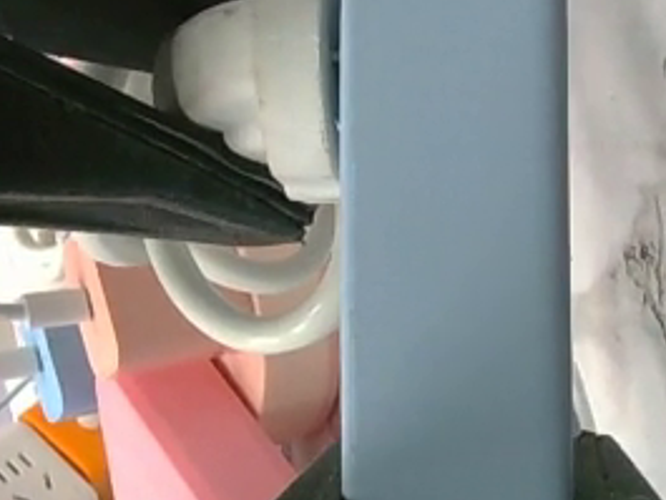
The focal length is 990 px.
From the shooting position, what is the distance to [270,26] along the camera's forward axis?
0.129 m

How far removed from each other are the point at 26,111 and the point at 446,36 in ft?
0.160

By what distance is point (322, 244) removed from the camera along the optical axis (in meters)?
0.191

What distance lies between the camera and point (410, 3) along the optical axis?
0.117 meters

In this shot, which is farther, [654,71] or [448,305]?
[654,71]

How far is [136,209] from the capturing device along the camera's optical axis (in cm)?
14.6

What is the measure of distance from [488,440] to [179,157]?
5.7 centimetres

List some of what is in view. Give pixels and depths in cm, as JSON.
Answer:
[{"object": "pale blue power strip", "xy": [453, 172], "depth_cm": 11.4}]

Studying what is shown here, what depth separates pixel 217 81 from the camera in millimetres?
136

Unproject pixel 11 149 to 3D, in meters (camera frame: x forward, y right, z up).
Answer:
(0.120, -0.035, 0.011)

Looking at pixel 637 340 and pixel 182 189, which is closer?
pixel 182 189

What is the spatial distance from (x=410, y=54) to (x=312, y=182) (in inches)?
0.99

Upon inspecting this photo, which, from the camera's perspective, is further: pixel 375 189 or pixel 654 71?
pixel 654 71

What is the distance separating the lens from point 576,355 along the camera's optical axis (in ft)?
0.747

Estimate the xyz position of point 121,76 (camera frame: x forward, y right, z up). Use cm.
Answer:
(17.5, -3.4, 2.8)

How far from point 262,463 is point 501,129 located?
0.662ft

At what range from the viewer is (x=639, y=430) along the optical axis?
0.213m

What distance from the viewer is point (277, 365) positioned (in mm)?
307
